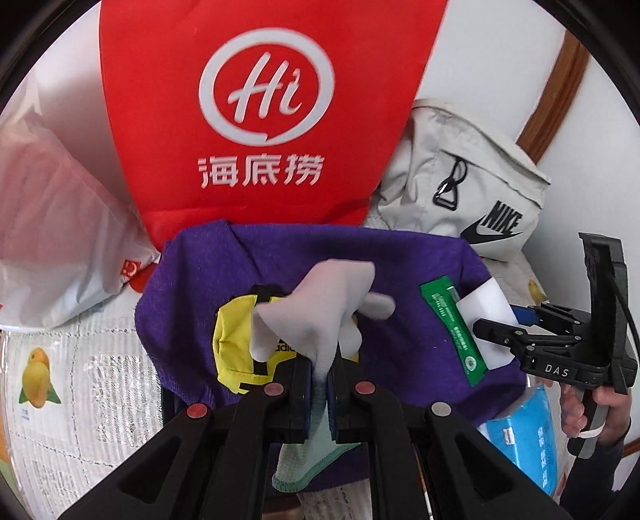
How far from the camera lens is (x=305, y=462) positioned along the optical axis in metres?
0.09

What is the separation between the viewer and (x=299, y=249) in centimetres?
22.4

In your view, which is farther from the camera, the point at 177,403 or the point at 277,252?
the point at 277,252

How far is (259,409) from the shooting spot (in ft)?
0.22

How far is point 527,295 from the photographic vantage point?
0.32 metres

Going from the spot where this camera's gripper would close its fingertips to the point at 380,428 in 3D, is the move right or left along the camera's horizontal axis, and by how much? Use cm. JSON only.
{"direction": "right", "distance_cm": 1.8}

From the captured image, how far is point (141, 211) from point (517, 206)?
455 mm

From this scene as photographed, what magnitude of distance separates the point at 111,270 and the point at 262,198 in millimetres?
156

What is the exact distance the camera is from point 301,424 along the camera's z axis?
2.61 inches

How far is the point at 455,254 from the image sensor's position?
10.62 inches

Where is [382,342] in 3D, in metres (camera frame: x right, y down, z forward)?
(0.060, 0.058, 0.209)

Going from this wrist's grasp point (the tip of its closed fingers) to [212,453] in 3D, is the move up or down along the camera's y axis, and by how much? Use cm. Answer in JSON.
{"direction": "down", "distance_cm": 2.0}

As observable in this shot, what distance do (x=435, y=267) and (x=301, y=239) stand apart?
0.16 metres

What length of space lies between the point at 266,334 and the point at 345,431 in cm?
7.0

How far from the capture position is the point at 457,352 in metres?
0.22

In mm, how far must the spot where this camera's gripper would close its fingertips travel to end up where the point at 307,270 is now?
104

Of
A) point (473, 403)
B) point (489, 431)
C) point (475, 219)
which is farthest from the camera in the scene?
point (475, 219)

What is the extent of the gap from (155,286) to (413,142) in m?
0.29

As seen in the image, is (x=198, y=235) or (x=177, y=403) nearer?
(x=177, y=403)

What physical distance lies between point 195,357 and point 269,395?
11.6 centimetres

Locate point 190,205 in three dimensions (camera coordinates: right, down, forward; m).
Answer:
(-0.106, -0.061, 0.182)

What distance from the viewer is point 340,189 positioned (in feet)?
0.68

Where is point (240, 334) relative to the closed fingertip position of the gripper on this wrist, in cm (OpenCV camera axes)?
(-5.2, 0.4, 3.0)

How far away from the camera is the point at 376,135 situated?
6.50 inches

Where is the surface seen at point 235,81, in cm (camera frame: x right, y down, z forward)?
(-4.9, -11.8, 10.7)

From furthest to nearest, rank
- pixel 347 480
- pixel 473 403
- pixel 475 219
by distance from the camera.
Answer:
pixel 475 219
pixel 473 403
pixel 347 480
